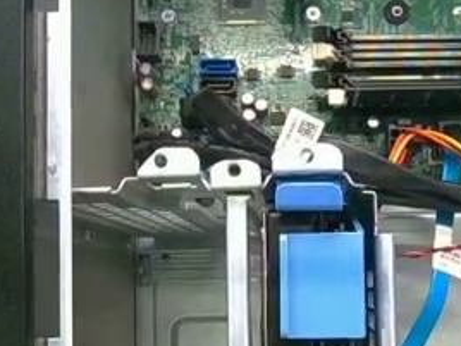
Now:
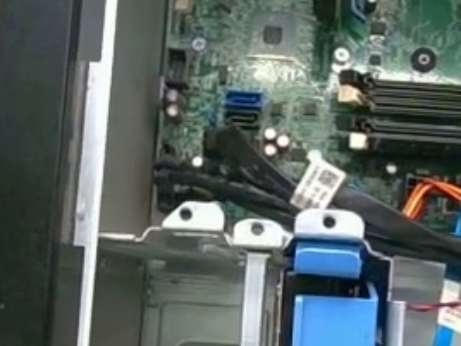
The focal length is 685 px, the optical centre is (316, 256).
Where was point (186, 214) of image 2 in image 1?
[161, 161]
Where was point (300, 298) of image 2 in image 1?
[284, 237]
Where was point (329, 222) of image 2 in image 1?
[307, 156]
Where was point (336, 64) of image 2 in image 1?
[308, 24]
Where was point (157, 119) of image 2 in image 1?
[132, 95]
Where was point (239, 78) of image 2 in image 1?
[212, 46]
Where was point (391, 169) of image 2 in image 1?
[373, 123]
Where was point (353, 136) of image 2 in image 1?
[331, 93]
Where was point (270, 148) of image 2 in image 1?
[249, 113]
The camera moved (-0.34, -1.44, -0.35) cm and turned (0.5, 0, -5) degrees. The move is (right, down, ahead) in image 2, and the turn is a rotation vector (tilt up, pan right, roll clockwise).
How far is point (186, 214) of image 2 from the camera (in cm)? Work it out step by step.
Match in image 1: (161, 161)
Lens distortion: small
Without the rotation = (161, 161) rotated by (-0.5, 0, 5) degrees = (170, 154)
Disparity in y = 154 - 214 = -60 px
Pixels from centre = 154 - 256 = -102 px
Depth = (focal length · move down - pixels from centre · move ahead) / disparity = (685 · (-1.44) - (-102) · (-0.35)) / (-60) = (-986.4 - 35.7) / (-60) = -1022.1 / (-60) = 17.0 cm
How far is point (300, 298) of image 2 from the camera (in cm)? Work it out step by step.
Match in image 1: (284, 237)
Lens distortion: small
Without the rotation = (284, 237) rotated by (-0.5, 0, 5) degrees = (286, 240)
Disparity in y = 240 - 298 = -58 px
Pixels from centre = 240 - 256 = -16 px
Depth = (focal length · move down - pixels from centre · move ahead) / disparity = (685 · (-1.44) - (-16) · (-0.35)) / (-58) = (-986.4 - 5.6) / (-58) = -992 / (-58) = 17.1 cm
